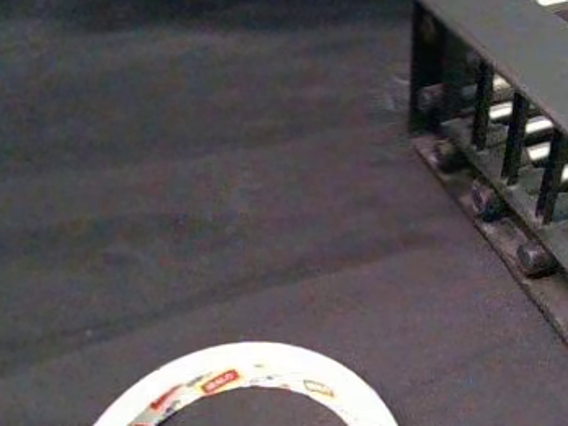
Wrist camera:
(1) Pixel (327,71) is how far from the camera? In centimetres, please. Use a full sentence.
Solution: Pixel (327,71) has a depth from the camera of 34.2 cm.
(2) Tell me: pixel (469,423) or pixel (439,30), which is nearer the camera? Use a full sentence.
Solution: Of pixel (469,423) and pixel (439,30), the lower depth value goes to pixel (469,423).
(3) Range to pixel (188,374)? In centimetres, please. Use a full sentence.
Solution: The camera's distance to pixel (188,374) comes out to 19.9 cm.
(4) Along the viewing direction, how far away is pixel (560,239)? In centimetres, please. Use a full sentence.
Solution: The camera's distance to pixel (560,239) comes out to 20.4 cm.
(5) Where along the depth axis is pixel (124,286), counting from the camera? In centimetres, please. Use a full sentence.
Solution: The camera depth at pixel (124,286) is 24.3 cm.
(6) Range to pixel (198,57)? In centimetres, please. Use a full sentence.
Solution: Pixel (198,57) lies at roughly 36.8 cm from the camera.
